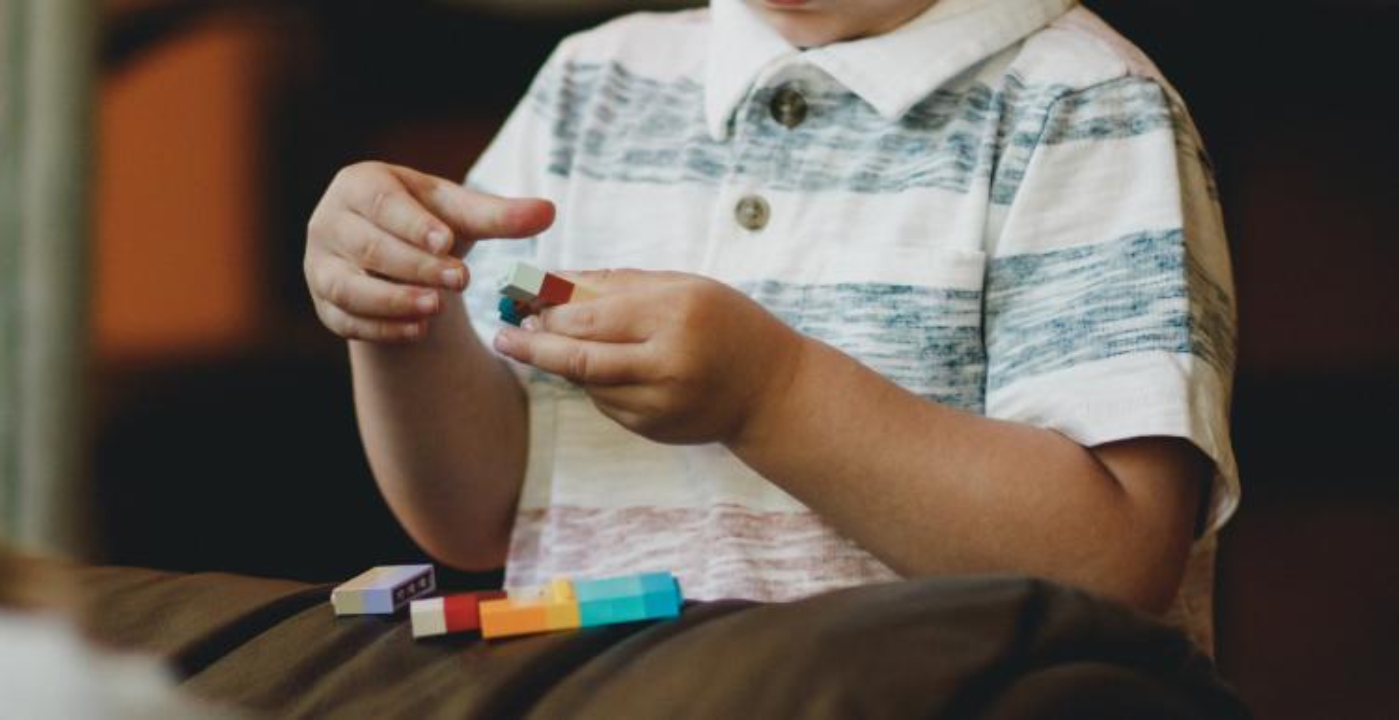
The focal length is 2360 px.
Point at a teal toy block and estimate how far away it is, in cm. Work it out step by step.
Location: (627, 599)
Edge pixels: (579, 603), (679, 594)
Size in the image = √((679 - 579)² + (603 - 594)²) = 100 px
True size ≈ 2.5 cm
Distance = focal length × true size / size in the image = 2360 × 2.5 / 100 = 59.0 cm
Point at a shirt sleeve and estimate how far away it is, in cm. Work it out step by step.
Location: (1116, 278)
Edge pixels: (1090, 88), (1209, 528)
Size in the image = √((1209 - 1090)² + (528 - 88)²) = 456 px
True size ≈ 14.5 cm
Distance = focal length × true size / size in the image = 2360 × 14.5 / 456 = 75.0 cm
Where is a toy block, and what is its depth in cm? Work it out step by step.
Location: (383, 590)
Edge pixels: (331, 605), (435, 577)
Size in the image = √((435 - 331)² + (605 - 577)²) = 108 px
True size ≈ 2.9 cm
Distance = focal length × true size / size in the image = 2360 × 2.9 / 108 = 63.4 cm
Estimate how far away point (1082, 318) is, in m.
0.75
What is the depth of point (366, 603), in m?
0.62
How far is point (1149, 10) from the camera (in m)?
1.00
